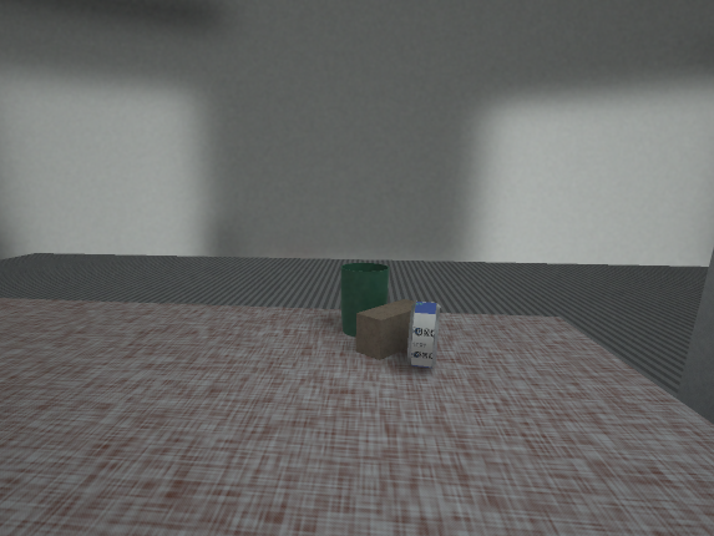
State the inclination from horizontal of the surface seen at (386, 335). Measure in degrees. Roughly 90 deg.
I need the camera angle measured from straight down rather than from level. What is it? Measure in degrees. Roughly 79 deg.
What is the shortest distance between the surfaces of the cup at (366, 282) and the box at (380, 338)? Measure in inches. Roughly 0.6 inches.
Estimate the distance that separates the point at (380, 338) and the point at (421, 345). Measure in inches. Roughly 2.7 inches.
